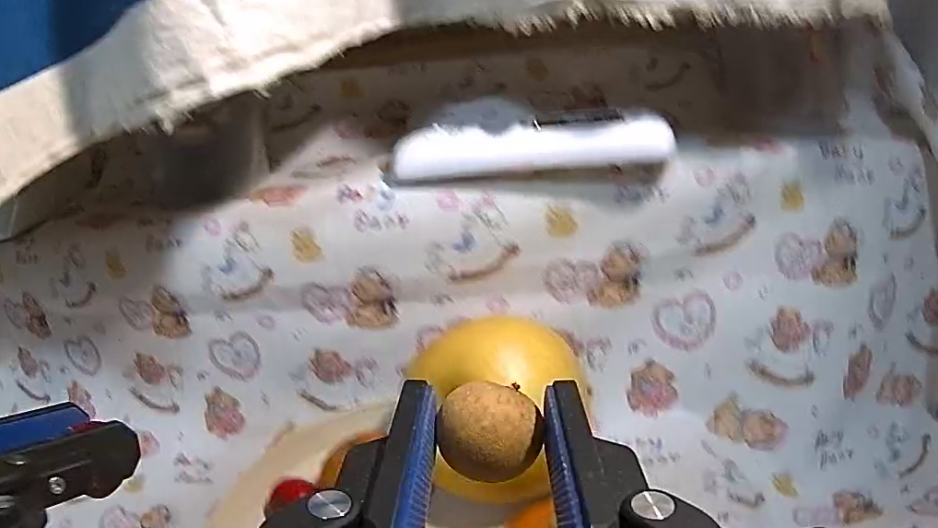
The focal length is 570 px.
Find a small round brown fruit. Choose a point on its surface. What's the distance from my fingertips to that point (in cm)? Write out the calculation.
Where the fingertips would meet: at (494, 406), depth ≈ 12.9 cm
Small round brown fruit: at (490, 428), depth ≈ 11.1 cm
Ahead = object depth - fingertip depth = 11.1 - 12.9 = -1.8 cm
Right of the fingertips ≈ -0.1 cm
Down from the fingertips ≈ 0.0 cm
Straight-line distance = sqrt(ahead^2 + right^2 + down^2) = sqrt((-1.8)^2 + (-0.1)^2 + 0.0^2) = 1.8 cm
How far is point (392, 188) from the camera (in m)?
0.284
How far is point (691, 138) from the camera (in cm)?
29.0
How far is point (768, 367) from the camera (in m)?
0.286
